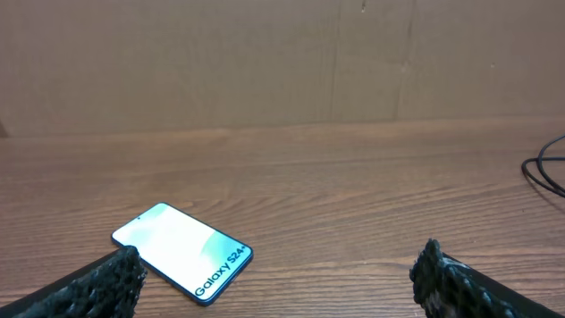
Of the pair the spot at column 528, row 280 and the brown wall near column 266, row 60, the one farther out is the brown wall near column 266, row 60.
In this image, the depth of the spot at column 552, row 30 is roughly 58.1 centimetres.
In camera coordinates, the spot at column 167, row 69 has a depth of 55.0 centimetres.
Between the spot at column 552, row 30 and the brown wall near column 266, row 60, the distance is 58.3 centimetres.
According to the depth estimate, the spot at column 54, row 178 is 45.0 centimetres from the camera.
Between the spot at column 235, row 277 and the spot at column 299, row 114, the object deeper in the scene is the spot at column 299, row 114.
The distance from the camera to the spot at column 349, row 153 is 51.0 centimetres.
